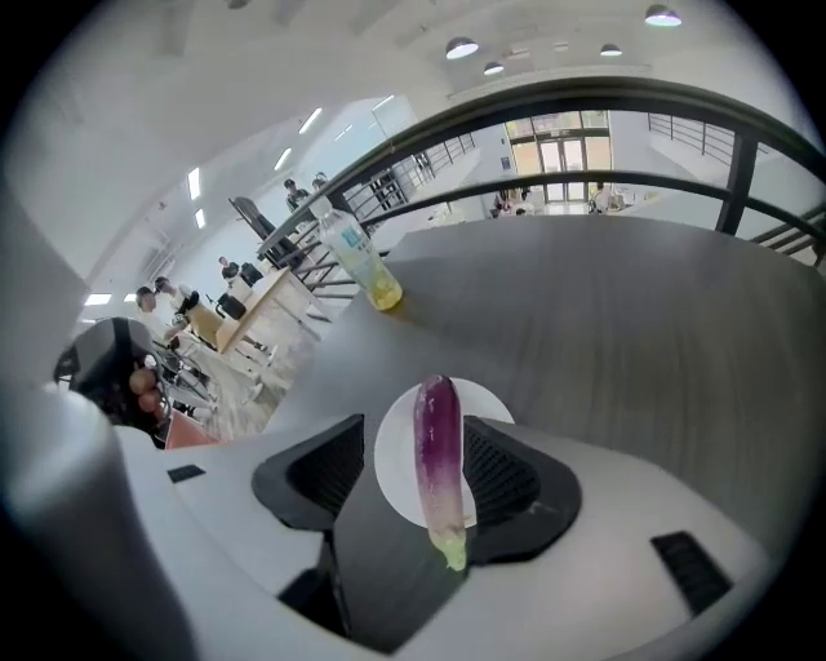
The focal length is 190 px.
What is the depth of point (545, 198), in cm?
502.3
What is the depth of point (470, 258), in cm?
34.5
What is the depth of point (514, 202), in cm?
560.8
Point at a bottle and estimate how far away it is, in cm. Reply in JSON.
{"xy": [359, 262], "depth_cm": 29.1}
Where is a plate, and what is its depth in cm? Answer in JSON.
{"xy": [395, 452], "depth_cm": 18.4}
